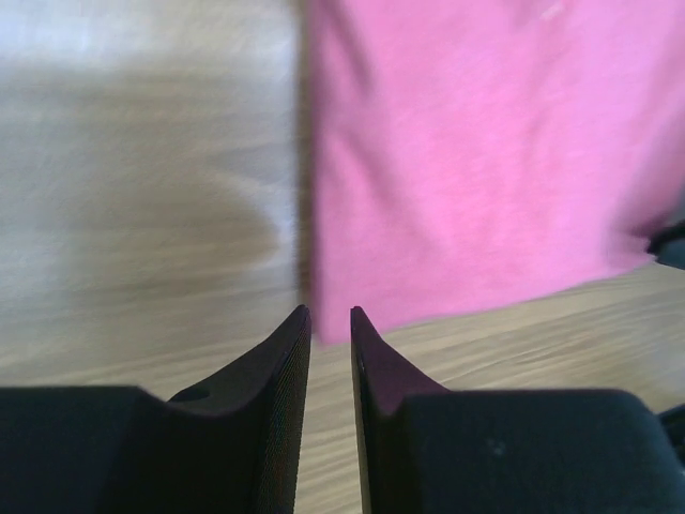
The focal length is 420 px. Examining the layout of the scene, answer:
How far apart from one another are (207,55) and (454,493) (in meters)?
0.154

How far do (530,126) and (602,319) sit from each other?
0.615 feet

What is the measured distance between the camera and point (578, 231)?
0.795 feet

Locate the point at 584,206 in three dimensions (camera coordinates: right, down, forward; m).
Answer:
(0.135, -0.032, 0.234)

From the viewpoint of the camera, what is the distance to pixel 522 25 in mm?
180

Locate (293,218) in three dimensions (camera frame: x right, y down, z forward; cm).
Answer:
(-2.2, -1.9, 17.9)

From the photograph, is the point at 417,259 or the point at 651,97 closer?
the point at 417,259

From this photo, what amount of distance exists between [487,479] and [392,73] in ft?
0.525

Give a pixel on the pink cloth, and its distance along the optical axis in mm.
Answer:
[471, 161], 192 mm

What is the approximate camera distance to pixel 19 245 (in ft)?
0.459

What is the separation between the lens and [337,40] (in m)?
0.151

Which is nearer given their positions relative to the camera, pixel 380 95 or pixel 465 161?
pixel 380 95

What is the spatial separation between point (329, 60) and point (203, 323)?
117 millimetres

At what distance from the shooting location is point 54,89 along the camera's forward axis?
12.9 centimetres

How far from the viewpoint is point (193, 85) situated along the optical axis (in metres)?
0.145

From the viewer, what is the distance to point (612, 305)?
31.1 centimetres

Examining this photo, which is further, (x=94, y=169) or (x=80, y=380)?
(x=80, y=380)

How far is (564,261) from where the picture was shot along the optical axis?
0.253 metres
